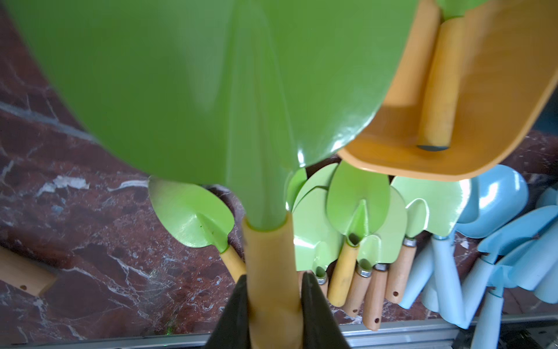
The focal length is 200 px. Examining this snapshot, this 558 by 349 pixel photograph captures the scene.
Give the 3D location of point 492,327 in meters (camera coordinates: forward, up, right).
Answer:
(0.305, -0.225, 0.336)

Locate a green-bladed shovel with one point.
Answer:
[211,90]

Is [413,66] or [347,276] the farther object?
[347,276]

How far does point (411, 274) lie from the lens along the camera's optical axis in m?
0.255

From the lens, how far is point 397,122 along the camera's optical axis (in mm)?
203

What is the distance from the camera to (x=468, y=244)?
0.280 meters

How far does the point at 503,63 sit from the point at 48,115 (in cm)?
40.0

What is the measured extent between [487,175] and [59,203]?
18.38 inches

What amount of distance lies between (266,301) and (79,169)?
242 millimetres

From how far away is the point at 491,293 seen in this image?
0.306 m

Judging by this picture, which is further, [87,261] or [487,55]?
[87,261]

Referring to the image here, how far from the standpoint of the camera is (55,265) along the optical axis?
0.237 metres

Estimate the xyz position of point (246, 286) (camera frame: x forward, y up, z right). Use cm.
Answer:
(8.3, -4.5, -1.3)

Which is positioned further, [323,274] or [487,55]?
[323,274]

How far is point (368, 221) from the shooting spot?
0.221 m

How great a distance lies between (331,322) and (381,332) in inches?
14.70

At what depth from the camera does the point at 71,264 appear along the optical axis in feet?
0.781

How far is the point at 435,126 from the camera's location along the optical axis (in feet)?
0.560
